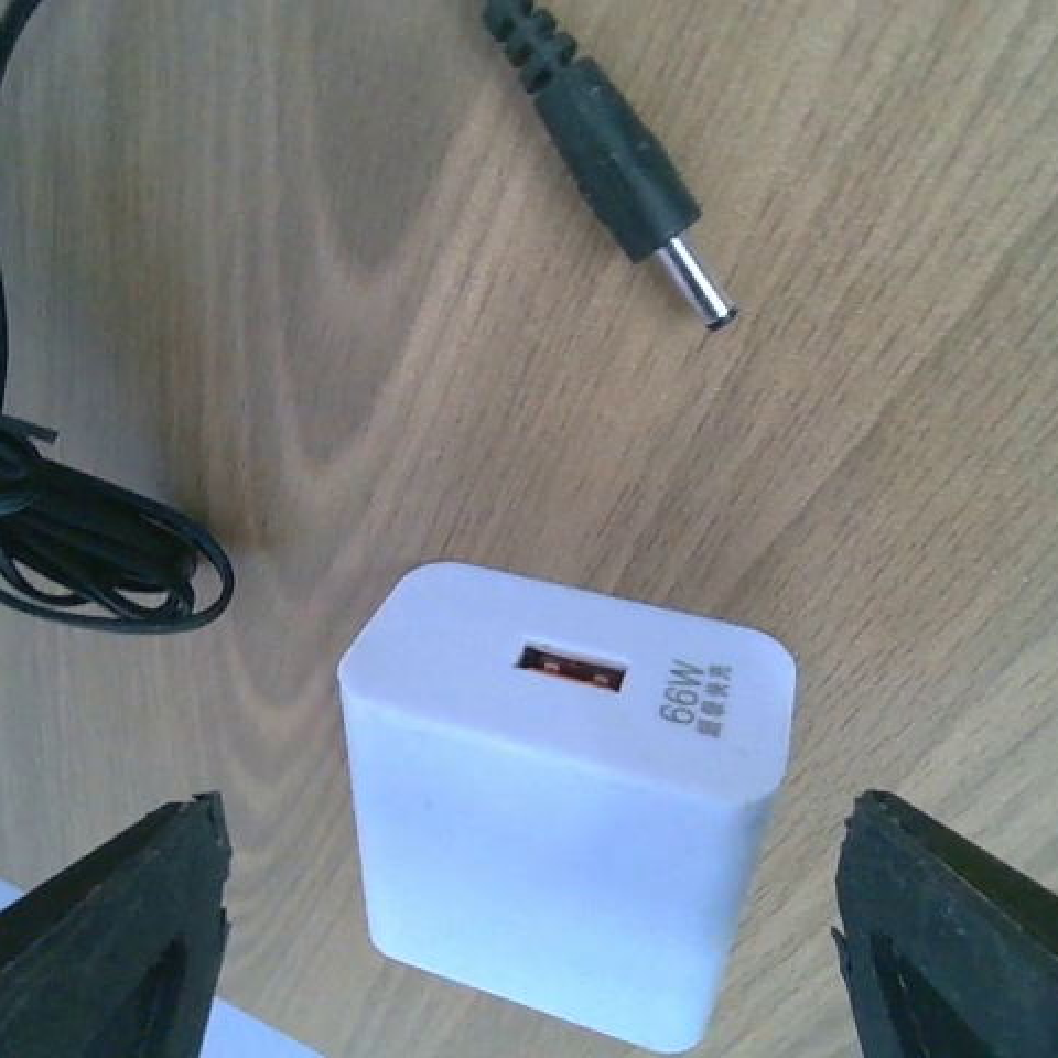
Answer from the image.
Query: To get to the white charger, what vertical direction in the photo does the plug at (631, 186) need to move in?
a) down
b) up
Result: a)
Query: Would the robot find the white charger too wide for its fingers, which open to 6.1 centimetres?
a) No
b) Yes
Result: a)
